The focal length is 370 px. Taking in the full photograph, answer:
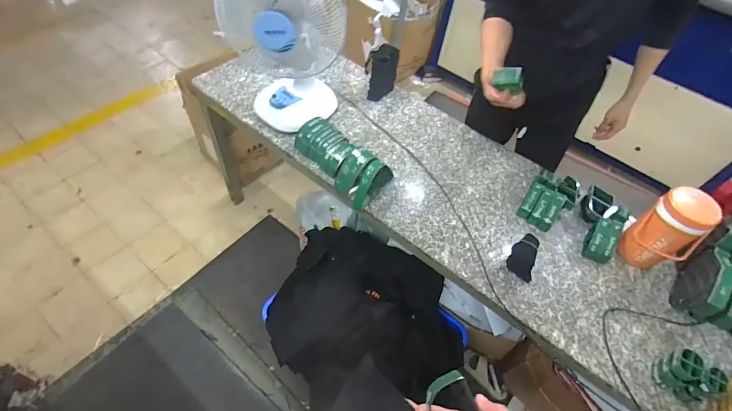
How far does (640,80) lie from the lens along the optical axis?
1161 millimetres

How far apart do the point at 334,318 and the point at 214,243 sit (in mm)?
1043

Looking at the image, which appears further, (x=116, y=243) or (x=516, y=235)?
(x=116, y=243)

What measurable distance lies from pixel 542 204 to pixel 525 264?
8.41 inches

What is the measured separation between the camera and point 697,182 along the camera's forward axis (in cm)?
214.8

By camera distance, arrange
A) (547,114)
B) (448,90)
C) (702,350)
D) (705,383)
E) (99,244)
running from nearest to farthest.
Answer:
(705,383) < (702,350) < (547,114) < (99,244) < (448,90)

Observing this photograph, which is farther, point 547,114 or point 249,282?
point 249,282

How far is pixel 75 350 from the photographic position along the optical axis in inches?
60.02

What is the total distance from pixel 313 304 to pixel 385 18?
1.91 metres

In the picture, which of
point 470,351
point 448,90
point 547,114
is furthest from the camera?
point 448,90

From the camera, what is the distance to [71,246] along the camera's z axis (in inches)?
69.60

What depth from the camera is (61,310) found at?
1609 millimetres

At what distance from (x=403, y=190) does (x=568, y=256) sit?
52.1 centimetres

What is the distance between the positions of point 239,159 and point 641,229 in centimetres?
167.8

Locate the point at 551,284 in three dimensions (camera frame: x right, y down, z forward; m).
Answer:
(0.512, 0.218, 1.027)

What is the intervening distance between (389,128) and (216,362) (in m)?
1.14

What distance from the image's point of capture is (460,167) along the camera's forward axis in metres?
1.27

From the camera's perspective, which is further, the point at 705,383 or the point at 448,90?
the point at 448,90

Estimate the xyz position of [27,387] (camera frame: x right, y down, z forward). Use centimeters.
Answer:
(-130.5, 70.3, 143.6)

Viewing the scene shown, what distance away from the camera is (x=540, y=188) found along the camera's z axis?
113.8cm

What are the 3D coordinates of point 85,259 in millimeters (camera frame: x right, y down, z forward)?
(-1311, 254, 1743)

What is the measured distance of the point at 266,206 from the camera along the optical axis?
2.04m

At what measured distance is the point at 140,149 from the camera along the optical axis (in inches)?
85.51
